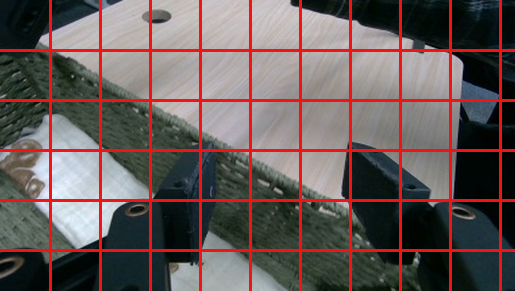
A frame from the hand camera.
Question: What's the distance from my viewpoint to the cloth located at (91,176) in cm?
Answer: 25.2 centimetres

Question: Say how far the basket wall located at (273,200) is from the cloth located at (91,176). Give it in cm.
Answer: 18.9 centimetres

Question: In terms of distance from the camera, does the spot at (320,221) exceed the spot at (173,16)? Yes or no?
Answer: no

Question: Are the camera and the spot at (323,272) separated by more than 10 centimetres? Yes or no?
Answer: yes

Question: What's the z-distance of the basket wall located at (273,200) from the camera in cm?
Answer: 17.0 centimetres

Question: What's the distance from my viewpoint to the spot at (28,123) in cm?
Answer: 27.4 centimetres

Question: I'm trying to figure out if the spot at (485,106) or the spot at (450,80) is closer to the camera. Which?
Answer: the spot at (450,80)

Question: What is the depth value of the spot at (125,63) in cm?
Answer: 37.7 centimetres

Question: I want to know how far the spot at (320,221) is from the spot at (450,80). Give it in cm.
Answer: 44.7 centimetres

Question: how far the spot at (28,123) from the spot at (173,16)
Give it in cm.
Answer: 29.9 centimetres

